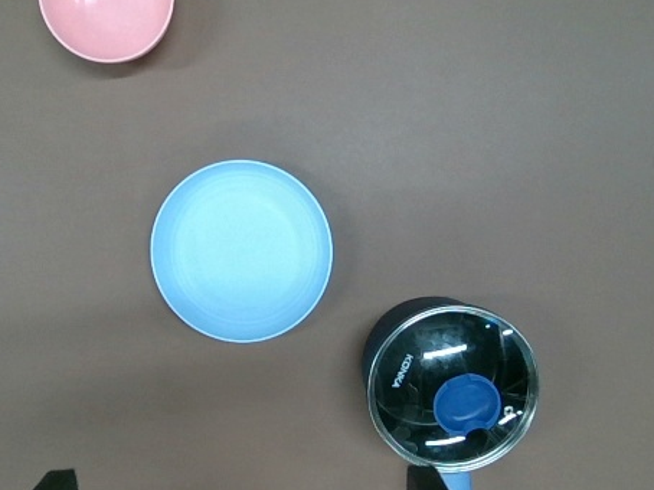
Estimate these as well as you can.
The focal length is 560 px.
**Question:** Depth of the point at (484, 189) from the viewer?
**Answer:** 63.7 centimetres

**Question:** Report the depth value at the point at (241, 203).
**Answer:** 61.8 centimetres

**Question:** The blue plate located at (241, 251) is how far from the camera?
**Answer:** 62.2 centimetres

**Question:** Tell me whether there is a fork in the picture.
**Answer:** No, there is no fork in the picture.

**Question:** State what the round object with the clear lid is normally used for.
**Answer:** It looks like a lidded pot, which is normally used for cooking food.

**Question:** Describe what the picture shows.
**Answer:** A light blue plate, part of a pink bowl and a dark pot with a clear lid and blue knob sit on a plain grey-brown surface, with dark gripper tips at the bottom edge.

